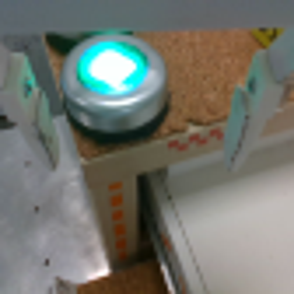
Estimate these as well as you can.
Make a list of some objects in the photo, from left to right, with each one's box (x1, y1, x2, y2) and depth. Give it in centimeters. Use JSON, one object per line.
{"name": "silver round push light", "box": [60, 35, 168, 133], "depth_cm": 22.3}
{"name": "yellow black object", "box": [252, 28, 284, 46], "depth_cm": 28.9}

